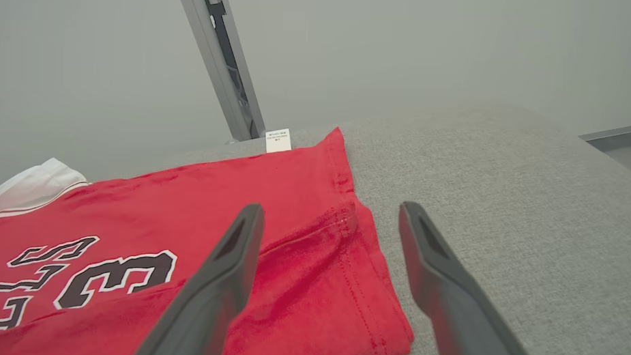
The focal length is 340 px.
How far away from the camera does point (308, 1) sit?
58.6cm

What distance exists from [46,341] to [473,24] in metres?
0.73

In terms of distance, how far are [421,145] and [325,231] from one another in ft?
0.55

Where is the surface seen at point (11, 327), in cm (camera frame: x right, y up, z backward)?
(-18.3, -9.0, -20.1)

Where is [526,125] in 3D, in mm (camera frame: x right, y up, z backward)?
(216, 54, -337)

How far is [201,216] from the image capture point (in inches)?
10.80

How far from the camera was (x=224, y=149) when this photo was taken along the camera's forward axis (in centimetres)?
42.5

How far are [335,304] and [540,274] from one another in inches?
4.71

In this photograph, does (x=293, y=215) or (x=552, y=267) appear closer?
(x=552, y=267)

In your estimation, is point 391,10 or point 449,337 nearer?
point 449,337

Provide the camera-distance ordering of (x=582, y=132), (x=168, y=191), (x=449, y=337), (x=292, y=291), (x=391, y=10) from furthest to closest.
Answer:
(x=582, y=132), (x=391, y=10), (x=168, y=191), (x=292, y=291), (x=449, y=337)

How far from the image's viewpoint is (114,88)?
2.065ft

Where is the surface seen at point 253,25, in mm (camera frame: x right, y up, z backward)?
(-110, 268, -603)

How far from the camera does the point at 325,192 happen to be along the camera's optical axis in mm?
254

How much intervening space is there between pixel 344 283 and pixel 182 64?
0.56m

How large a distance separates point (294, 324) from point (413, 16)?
0.60 metres

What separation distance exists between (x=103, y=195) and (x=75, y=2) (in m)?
0.42

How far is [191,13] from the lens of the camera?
582 mm

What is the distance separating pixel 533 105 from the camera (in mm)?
713

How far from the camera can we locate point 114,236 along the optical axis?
27.0 cm

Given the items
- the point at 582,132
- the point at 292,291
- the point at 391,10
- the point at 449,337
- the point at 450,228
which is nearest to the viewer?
the point at 449,337

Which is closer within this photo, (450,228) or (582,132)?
(450,228)

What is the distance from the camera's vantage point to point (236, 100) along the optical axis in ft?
2.21
